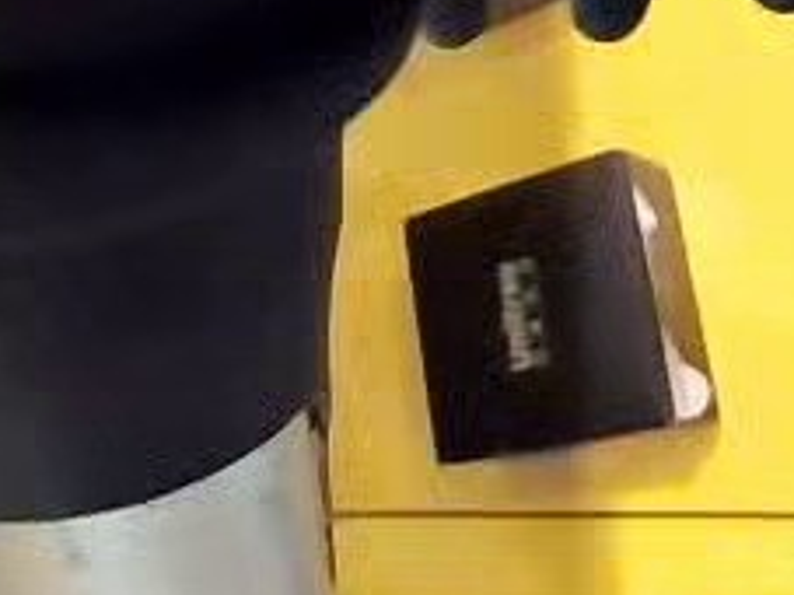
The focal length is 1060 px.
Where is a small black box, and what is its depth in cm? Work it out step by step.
Location: (554, 302)
Edges: (526, 178), (578, 446)
Size in pixels = √((578 − 526)² + (446 − 178)²) = 273 px
True size ≈ 10.8 cm
Depth = focal length × true size ÷ size in pixels = 1060 × 10.8 ÷ 273 = 41.9 cm
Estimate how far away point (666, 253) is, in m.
0.406
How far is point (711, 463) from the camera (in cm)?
39.9
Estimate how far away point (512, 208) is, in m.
0.429
